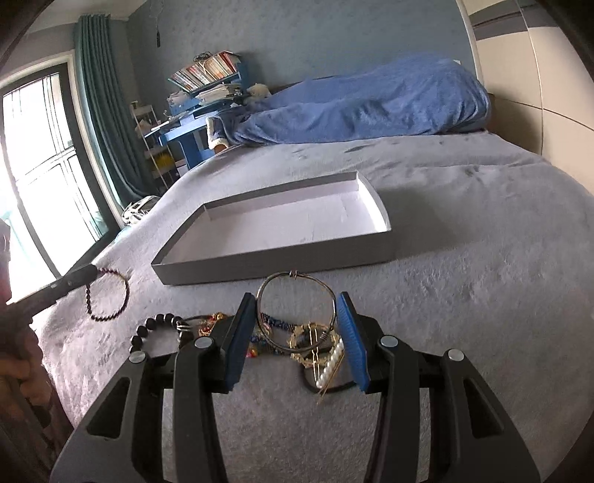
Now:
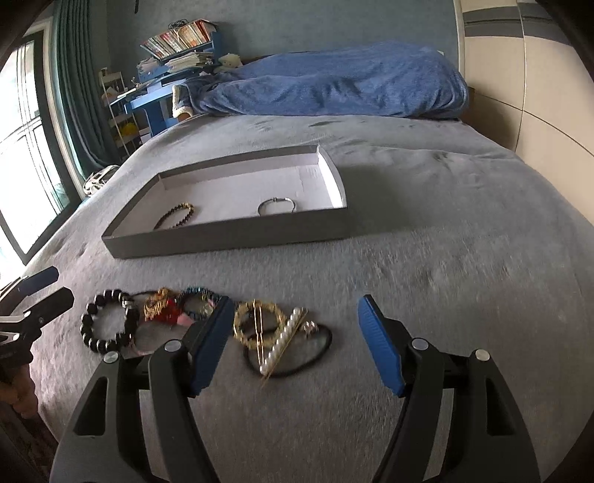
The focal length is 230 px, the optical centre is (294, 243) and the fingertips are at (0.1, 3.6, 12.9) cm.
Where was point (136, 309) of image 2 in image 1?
[190, 333]
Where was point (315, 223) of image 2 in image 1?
[361, 247]
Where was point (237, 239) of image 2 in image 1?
[287, 265]
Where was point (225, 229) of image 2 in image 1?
[274, 256]
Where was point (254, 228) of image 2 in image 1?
[302, 255]
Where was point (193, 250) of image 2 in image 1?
[244, 276]
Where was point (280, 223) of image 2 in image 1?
[327, 248]
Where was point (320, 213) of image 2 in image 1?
[365, 238]
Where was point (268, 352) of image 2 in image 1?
[323, 368]
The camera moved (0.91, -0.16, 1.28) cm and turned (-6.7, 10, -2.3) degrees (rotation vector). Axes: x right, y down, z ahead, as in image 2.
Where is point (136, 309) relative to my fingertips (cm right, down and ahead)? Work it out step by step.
Match in image 1: (190, 333)
Lens distortion: too large to triangulate
Depth ≈ 16.6 cm
Right of the camera ≈ -14.4 cm
Down from the camera ≈ 6.0 cm
Offset = (right, down, depth) - fingertips = (-14.4, 6.0, 16.6) - (0.1, 3.6, 12.9) = (-14.5, 2.4, 3.7) cm
Between the fingers? no
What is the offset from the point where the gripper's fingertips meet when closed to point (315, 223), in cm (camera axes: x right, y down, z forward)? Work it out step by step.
Match in image 1: (361, 247)
Lens distortion: small
Corrected for the turn = (361, 247) rotated by (6.7, -10, 2.3) degrees = (320, 222)
Parallax in x = 320 - 315 = 5 px, too small to triangulate
Depth ≈ 20.9 cm
Right of the camera = (x - centre x) × depth / focal length = (315 - 294) × 20.9 / 230 = 1.9 cm
Down from the camera = (y - centre y) × depth / focal length = (223 - 243) × 20.9 / 230 = -1.8 cm
Offset = (right, down, depth) - fingertips = (1.9, -1.8, 20.9) - (0.1, 3.6, 12.9) = (1.8, -5.4, 8.0) cm
Between the fingers? no
